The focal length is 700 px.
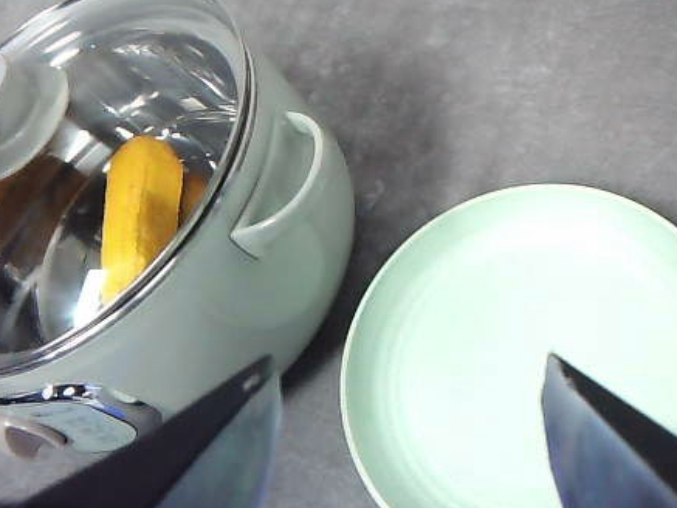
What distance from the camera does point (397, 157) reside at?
18.53 inches

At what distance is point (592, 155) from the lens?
40.2 cm

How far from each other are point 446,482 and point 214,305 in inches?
5.71

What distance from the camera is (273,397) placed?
0.411 ft

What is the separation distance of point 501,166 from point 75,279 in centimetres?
28.1

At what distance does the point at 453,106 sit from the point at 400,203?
8.0 centimetres

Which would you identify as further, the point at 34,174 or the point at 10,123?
the point at 34,174

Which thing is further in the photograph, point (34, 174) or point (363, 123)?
point (363, 123)

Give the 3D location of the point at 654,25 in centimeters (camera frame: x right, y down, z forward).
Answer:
(20.0, -14.5, 42.4)

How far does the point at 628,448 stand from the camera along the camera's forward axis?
91 mm

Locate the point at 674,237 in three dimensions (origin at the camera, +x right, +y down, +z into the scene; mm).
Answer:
(166, -8, 332)

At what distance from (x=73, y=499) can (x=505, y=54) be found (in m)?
0.44

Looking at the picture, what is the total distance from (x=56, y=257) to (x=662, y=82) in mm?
396

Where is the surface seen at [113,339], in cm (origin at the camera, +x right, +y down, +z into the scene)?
(-9.9, 3.8, 32.6)

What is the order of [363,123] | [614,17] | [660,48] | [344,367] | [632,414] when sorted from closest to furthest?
[632,414] < [344,367] < [660,48] < [614,17] < [363,123]

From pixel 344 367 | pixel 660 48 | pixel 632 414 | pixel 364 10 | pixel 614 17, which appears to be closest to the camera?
pixel 632 414

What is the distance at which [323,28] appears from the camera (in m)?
0.57

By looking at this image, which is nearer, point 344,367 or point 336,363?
point 344,367

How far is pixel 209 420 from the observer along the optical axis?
0.10 metres

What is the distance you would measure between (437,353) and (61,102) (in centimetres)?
22.9

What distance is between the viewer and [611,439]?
9.5 cm

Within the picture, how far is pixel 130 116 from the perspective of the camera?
18.82 inches

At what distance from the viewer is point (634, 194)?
14.92 inches
